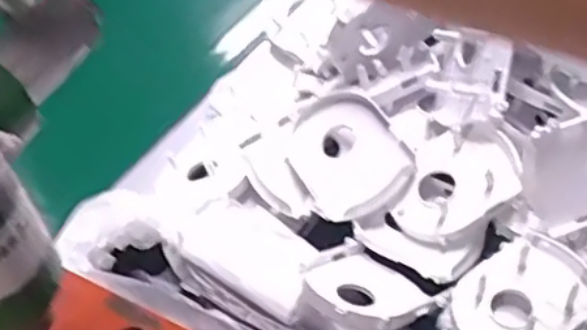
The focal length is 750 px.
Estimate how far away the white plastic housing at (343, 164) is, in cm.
48.4
